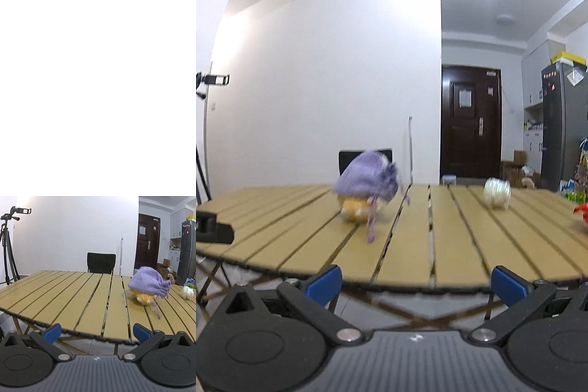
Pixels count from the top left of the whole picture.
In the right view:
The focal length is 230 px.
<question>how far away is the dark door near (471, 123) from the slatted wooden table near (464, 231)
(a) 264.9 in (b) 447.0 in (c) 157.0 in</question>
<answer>(c) 157.0 in</answer>
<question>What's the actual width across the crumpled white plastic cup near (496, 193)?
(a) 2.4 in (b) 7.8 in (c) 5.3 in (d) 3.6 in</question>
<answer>(a) 2.4 in</answer>
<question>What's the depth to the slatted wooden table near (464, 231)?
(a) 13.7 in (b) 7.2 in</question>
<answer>(a) 13.7 in</answer>
